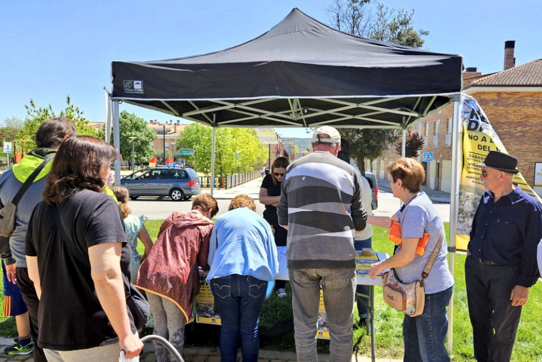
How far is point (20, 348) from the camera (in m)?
3.443
